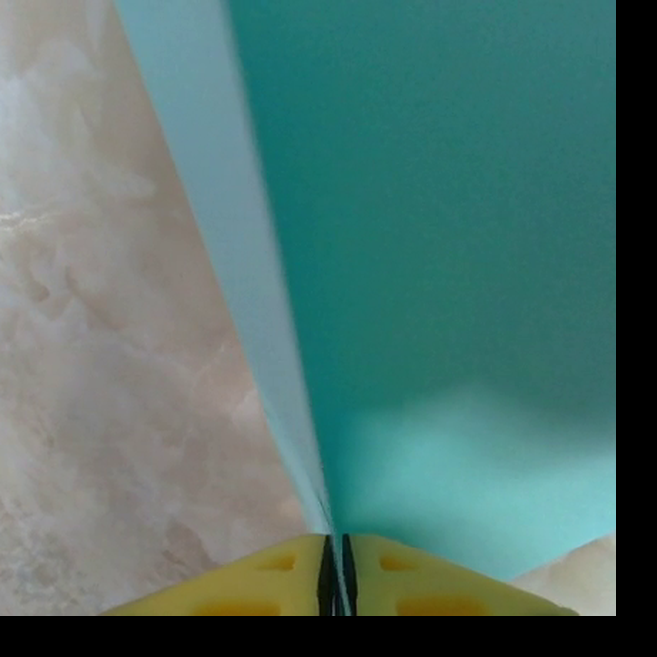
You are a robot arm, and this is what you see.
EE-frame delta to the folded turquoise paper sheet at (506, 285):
Right: 25 millimeters, up: 44 millimeters and forward: 12 millimeters.
